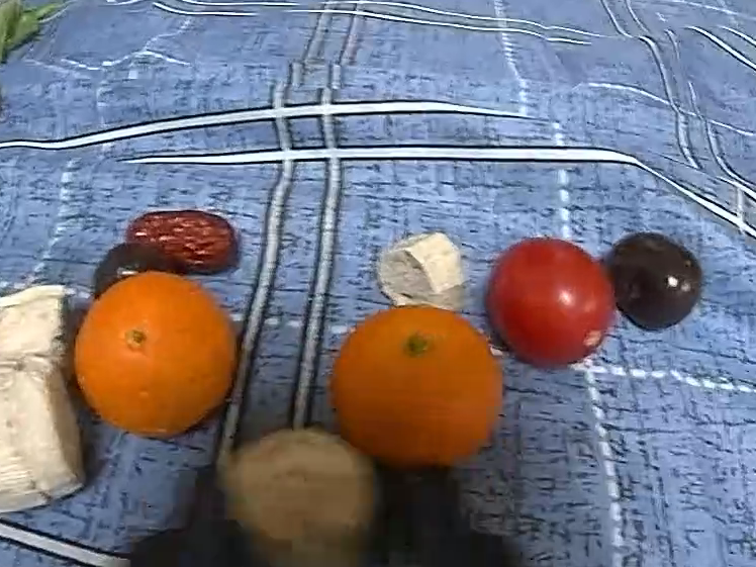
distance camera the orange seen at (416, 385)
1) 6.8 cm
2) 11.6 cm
2
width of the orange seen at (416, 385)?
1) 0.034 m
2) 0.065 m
1
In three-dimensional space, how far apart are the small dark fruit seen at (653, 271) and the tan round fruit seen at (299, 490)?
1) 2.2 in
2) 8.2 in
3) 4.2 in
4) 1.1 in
3
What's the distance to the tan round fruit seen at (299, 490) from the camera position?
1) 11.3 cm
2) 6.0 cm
1
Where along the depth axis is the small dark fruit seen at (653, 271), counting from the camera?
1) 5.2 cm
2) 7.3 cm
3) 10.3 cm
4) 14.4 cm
4
